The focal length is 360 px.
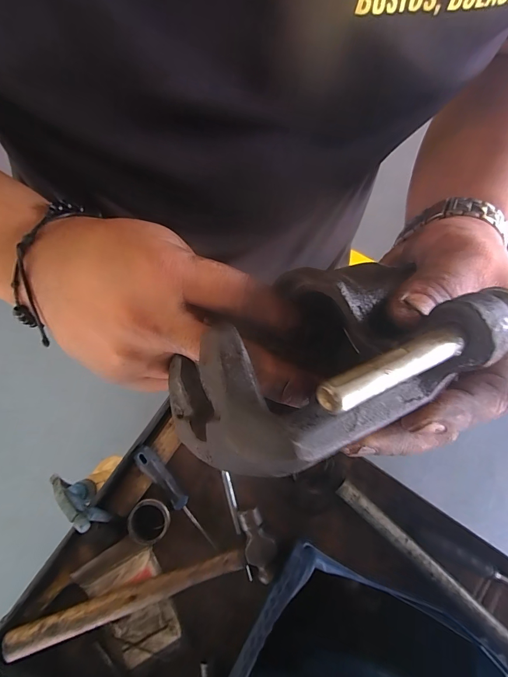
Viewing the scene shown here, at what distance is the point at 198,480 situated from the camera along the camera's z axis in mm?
493

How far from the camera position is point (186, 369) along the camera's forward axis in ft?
0.547

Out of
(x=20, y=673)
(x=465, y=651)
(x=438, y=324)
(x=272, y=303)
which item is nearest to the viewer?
(x=438, y=324)

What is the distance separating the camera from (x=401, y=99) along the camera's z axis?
0.196 m

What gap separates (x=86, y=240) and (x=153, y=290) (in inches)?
2.04

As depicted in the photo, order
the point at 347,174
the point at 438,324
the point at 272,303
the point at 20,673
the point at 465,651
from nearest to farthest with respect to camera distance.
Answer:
1. the point at 438,324
2. the point at 272,303
3. the point at 347,174
4. the point at 20,673
5. the point at 465,651

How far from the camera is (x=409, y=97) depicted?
0.643ft

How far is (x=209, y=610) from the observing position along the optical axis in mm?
462

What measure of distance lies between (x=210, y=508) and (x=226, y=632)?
149 millimetres

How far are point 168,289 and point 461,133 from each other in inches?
9.45

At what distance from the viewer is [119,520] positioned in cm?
46.9

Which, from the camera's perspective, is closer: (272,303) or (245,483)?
(272,303)

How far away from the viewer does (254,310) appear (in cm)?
17.0

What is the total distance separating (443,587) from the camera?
44.3 centimetres

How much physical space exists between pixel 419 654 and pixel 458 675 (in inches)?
2.53

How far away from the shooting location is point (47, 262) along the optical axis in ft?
0.586

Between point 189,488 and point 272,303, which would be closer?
point 272,303

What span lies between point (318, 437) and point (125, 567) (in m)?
0.483

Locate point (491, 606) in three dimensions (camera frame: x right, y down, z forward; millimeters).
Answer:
(305, 344, 466)

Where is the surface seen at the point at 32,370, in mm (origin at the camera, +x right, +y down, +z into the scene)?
(-907, 130, 1441)

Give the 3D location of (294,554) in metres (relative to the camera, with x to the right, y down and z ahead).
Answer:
(0.051, 0.271, 0.450)

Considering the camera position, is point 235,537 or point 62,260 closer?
point 62,260

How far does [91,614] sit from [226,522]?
187mm
